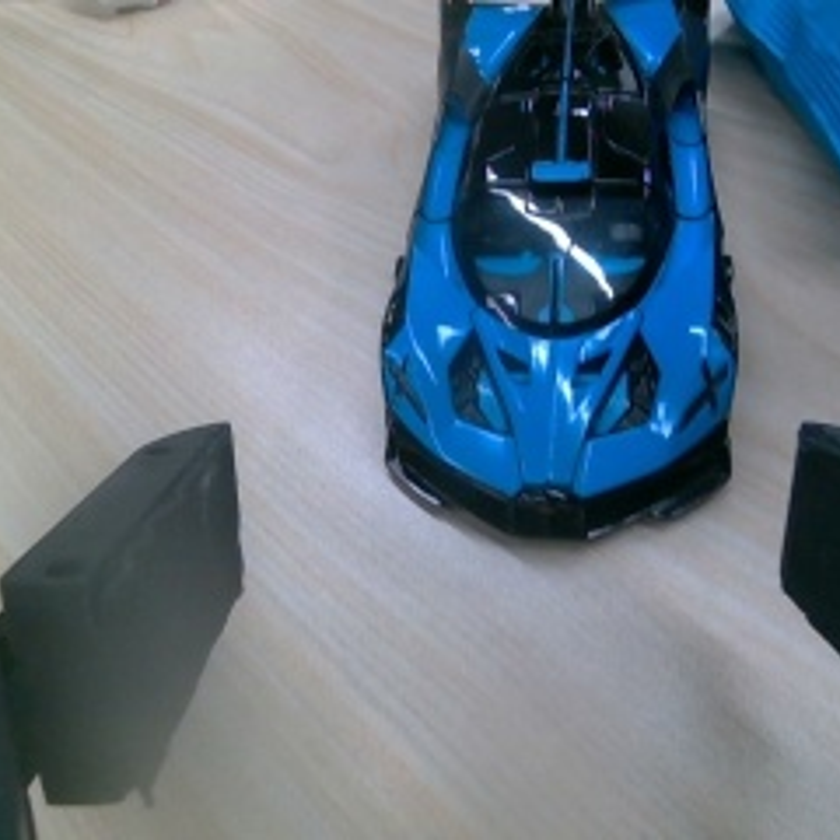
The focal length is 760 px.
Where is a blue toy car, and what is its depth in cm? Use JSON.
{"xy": [558, 327], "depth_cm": 14.3}
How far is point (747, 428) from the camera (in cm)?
15.2
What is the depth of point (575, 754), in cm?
12.5
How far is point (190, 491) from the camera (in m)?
0.08
